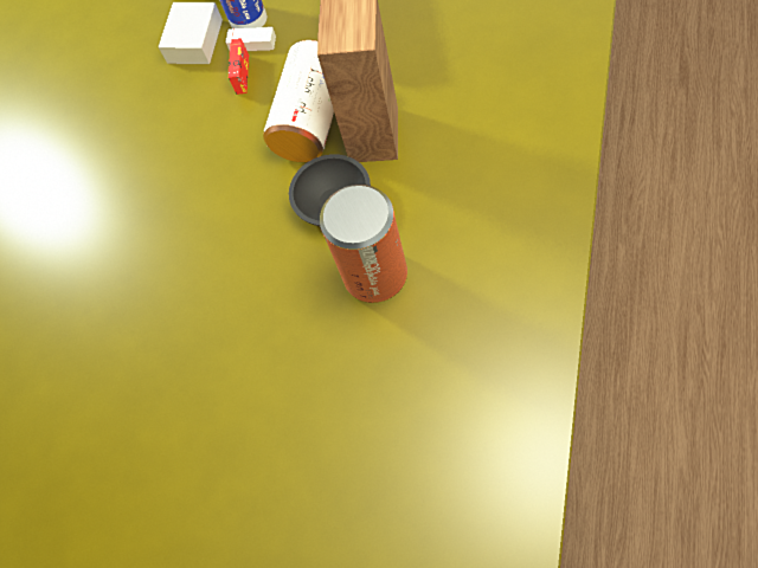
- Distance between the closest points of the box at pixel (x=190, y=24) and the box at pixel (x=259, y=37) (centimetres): 2
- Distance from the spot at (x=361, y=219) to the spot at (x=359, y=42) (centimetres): 16
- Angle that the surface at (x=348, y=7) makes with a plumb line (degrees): 90
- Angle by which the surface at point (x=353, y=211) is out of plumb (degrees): 90
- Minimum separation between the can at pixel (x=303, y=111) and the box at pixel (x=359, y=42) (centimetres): 1
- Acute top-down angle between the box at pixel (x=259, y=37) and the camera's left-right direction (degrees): 4
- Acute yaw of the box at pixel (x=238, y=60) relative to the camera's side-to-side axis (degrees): 88
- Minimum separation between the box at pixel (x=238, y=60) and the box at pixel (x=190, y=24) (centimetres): 3
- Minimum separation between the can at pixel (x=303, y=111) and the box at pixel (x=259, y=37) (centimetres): 6
